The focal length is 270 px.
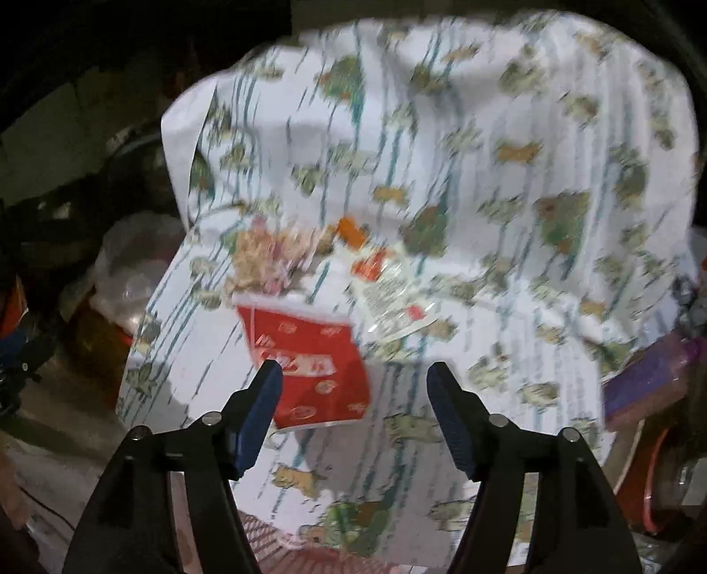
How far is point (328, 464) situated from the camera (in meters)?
0.19

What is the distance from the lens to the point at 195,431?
0.222 ft

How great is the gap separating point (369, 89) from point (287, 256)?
221 mm

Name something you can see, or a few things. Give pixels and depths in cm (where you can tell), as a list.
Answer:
- clear sauce packet (389, 296)
- red paper carton (309, 353): 20.8 cm
- crumpled brownish wrapper (265, 256): 25.9 cm
- purple container (649, 383)

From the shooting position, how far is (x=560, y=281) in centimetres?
24.2

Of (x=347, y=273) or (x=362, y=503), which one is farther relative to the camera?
(x=347, y=273)

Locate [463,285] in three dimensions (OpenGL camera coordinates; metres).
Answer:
(0.123, 0.010, -0.285)

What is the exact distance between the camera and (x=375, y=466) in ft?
0.62

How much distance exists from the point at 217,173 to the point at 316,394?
0.30 metres

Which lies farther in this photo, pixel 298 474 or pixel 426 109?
pixel 426 109

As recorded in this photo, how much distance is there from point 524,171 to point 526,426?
0.24m

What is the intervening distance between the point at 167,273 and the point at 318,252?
0.21 metres

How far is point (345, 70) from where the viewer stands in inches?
9.78

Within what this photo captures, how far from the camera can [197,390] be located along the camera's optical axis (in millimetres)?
229

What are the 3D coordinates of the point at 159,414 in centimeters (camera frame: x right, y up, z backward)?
(-20.1, -12.5, -20.8)

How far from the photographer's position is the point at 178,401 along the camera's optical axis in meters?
0.22

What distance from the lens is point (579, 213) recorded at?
18.2cm

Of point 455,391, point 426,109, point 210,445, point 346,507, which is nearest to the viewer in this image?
point 210,445
